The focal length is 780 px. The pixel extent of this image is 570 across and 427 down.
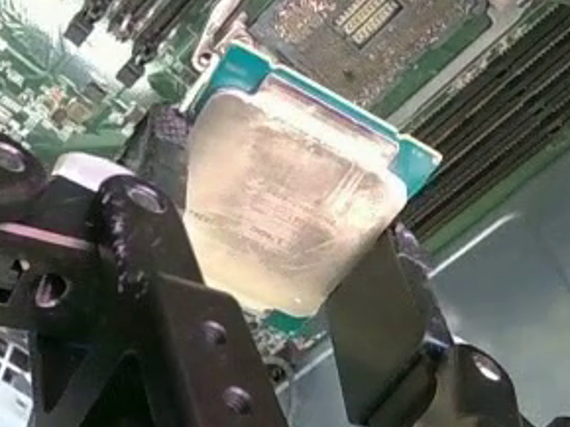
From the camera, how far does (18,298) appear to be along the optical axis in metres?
0.102

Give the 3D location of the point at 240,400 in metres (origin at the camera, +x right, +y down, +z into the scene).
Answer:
(-0.005, 0.019, 0.079)

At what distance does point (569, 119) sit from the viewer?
0.928 feet

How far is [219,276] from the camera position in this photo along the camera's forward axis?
6.14 inches

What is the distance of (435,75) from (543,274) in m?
0.076

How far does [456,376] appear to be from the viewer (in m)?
0.116

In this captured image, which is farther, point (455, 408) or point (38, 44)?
point (38, 44)

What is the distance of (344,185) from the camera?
0.475 ft

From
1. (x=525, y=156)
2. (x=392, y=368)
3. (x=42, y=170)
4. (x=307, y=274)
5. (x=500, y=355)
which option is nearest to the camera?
(x=42, y=170)

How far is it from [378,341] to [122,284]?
5.7 centimetres

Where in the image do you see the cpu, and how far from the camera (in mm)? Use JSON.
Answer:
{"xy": [285, 209], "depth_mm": 147}

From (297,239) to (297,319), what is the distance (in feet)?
0.069

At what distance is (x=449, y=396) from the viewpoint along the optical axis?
4.41 inches

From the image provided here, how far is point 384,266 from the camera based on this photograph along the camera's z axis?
0.147 metres

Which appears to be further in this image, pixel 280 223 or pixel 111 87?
pixel 111 87

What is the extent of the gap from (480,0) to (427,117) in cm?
4.3

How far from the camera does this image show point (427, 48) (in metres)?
0.265

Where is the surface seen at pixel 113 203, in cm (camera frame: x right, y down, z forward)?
(-2.4, -0.1, 10.8)
